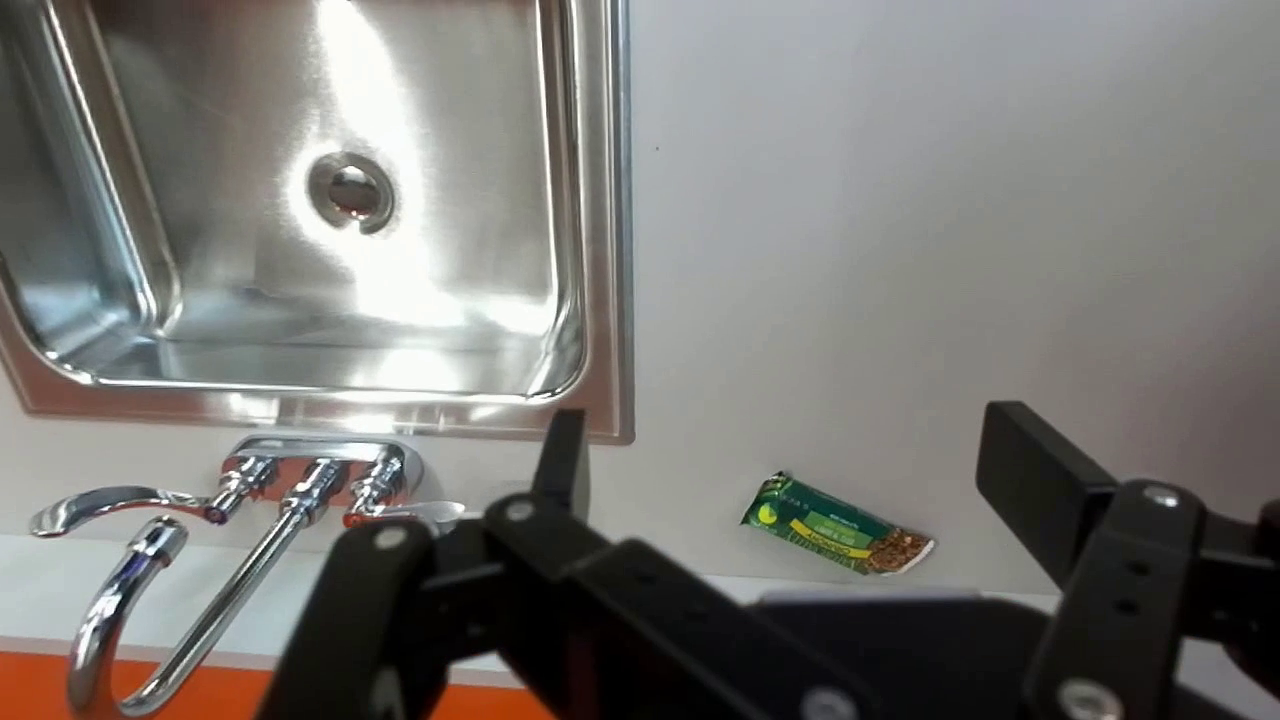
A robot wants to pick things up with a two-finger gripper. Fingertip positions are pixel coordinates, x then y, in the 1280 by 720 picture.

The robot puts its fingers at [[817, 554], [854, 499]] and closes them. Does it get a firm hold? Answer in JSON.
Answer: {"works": true}

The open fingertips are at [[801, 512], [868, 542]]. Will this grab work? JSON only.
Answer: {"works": false, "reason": "too_narrow"}

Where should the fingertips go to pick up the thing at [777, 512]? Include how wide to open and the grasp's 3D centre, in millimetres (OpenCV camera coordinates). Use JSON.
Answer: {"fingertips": [[792, 558], [847, 478]], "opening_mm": 85, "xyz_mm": [129, 126, 547]}

